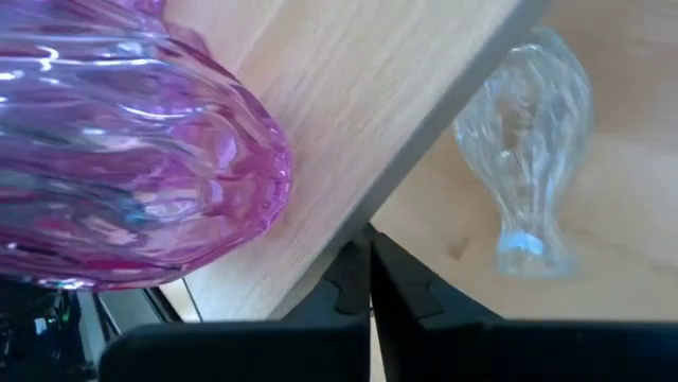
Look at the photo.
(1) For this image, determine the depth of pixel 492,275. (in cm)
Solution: 20.6 centimeters
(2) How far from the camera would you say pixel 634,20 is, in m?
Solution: 0.172 meters
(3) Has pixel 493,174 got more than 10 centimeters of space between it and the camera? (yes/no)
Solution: yes
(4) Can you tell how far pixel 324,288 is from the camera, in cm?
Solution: 7.0 centimeters
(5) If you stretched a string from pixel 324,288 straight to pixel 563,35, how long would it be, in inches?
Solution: 8.0 inches
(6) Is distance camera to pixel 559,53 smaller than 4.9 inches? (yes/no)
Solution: no
